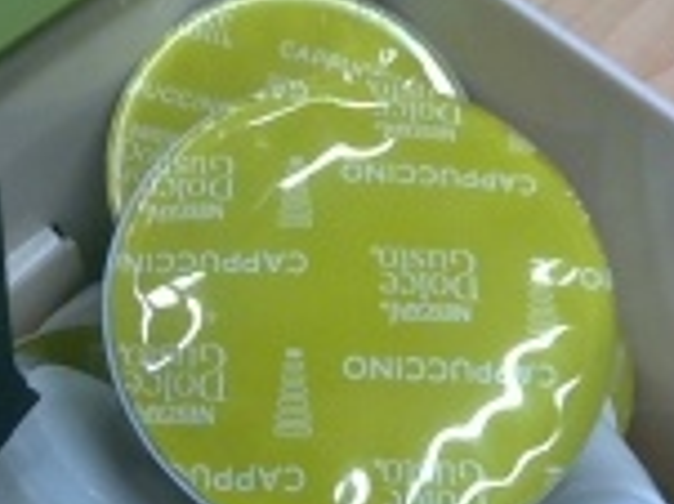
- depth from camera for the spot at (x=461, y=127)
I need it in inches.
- It's about 4.3 in away.
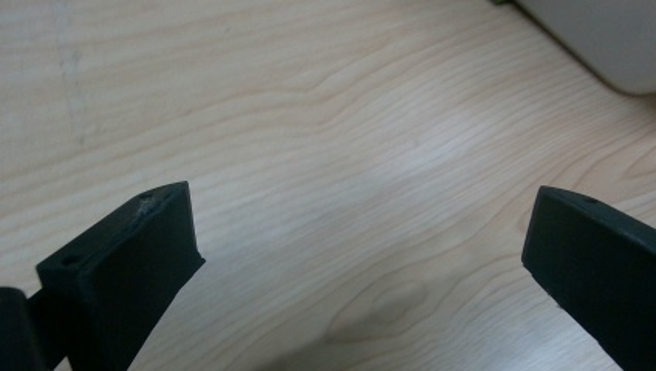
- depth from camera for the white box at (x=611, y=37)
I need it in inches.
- It's about 7.1 in away.
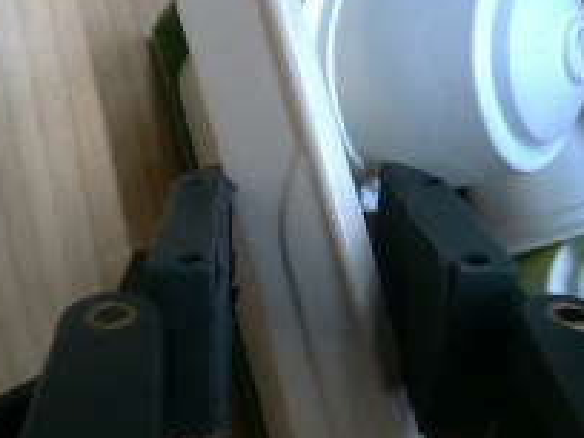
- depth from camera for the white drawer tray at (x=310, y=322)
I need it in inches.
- It's about 3.6 in away.
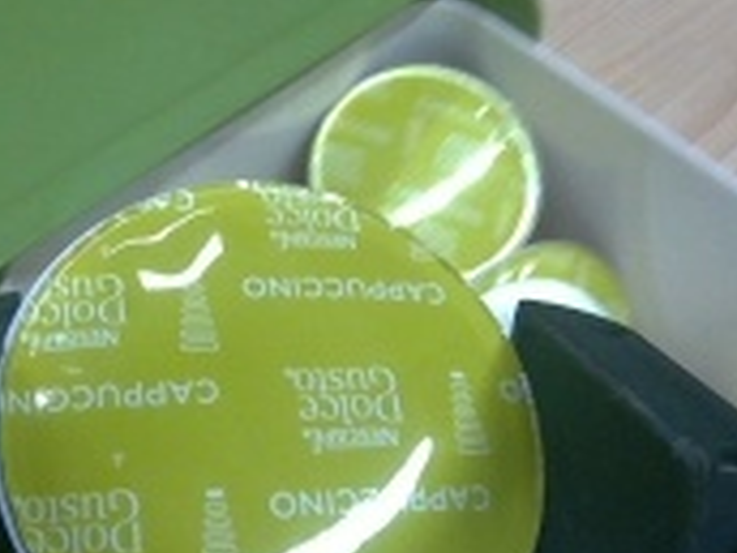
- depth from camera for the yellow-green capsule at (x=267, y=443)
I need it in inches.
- It's about 3.0 in away.
